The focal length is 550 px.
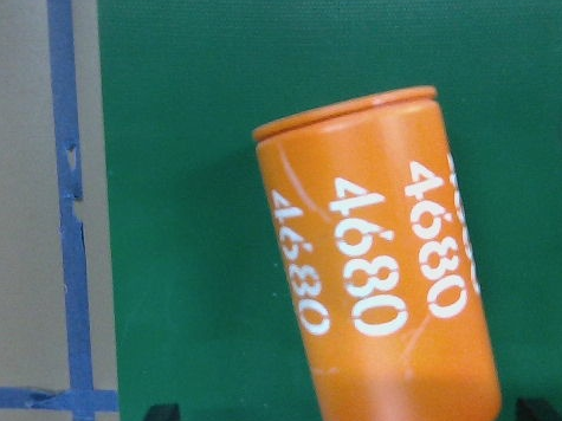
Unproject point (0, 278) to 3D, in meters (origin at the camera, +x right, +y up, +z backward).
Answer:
(-0.120, -0.029, -0.240)

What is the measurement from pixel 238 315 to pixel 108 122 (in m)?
0.066

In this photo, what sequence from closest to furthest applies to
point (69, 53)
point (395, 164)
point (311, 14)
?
point (395, 164)
point (311, 14)
point (69, 53)

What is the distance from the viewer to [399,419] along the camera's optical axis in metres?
0.120

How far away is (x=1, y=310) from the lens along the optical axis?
0.791 ft

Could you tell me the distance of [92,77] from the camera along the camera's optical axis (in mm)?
227

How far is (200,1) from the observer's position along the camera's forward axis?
0.495ft

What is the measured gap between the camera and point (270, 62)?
152 mm

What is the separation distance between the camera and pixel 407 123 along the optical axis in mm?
117

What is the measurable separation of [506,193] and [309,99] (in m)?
0.061

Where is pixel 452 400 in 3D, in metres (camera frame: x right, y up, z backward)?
(0.038, -0.043, -0.121)

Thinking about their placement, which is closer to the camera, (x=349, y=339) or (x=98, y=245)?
(x=349, y=339)

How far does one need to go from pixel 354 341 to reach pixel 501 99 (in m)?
0.079

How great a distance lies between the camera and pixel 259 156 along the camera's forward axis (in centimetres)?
12.9

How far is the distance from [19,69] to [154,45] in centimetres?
10.5

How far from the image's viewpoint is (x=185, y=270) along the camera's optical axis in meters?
0.161

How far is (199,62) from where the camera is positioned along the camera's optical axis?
153 mm

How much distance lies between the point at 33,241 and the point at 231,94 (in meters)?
0.131

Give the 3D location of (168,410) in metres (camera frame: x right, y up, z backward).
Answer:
(-0.029, -0.051, -0.141)

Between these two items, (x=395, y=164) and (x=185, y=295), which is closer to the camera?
(x=395, y=164)

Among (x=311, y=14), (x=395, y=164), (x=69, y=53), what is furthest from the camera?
(x=69, y=53)

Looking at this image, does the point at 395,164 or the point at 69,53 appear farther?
the point at 69,53

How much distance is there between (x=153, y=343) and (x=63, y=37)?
135 mm
